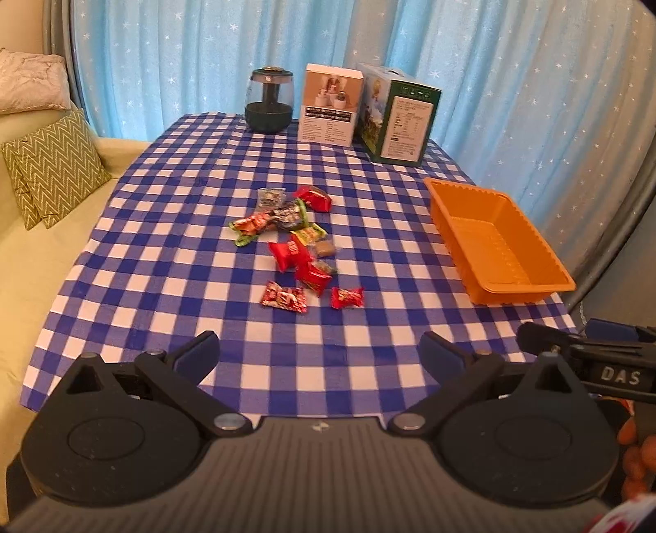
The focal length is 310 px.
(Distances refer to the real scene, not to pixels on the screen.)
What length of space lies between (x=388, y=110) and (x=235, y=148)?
1.140ft

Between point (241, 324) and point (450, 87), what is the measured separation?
0.898 meters

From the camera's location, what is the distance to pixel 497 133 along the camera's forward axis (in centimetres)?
85.4

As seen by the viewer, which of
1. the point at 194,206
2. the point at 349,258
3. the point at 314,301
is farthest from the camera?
the point at 194,206

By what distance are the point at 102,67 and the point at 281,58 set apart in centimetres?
86.1

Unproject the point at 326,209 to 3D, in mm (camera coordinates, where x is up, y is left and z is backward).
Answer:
(82, -12, -495)

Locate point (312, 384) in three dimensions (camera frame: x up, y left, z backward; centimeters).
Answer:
(-12.7, 0.7, -29.4)

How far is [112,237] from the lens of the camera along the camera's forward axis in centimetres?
39.4

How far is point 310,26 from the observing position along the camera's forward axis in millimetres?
766

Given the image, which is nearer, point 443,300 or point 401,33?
point 443,300

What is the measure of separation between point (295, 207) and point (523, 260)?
0.420 m

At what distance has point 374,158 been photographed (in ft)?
2.196

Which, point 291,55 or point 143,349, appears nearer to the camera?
point 143,349

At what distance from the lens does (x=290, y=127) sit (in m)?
0.779

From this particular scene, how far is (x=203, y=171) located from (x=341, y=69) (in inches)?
16.07

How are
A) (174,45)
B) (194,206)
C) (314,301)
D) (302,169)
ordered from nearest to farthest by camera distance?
1. (314,301)
2. (194,206)
3. (302,169)
4. (174,45)

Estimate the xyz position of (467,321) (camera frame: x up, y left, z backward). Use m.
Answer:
(-0.084, -0.201, -0.378)

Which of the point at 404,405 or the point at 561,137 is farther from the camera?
the point at 561,137

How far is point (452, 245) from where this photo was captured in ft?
1.483

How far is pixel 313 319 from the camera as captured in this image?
352 millimetres

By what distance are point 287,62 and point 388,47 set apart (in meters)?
0.325

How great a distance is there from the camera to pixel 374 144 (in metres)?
0.658

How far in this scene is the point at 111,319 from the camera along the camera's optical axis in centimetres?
30.0
